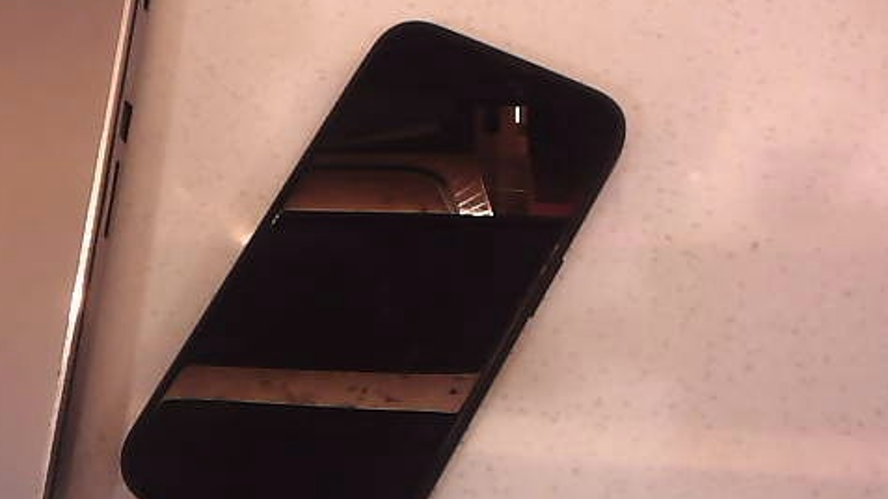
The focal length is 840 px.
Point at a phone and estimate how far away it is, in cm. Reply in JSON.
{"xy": [369, 326], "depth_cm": 23.1}
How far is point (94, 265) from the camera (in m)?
0.25
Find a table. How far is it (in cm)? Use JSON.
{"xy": [723, 345], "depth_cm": 21.9}
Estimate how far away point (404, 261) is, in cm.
23.5
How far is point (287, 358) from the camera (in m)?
0.23
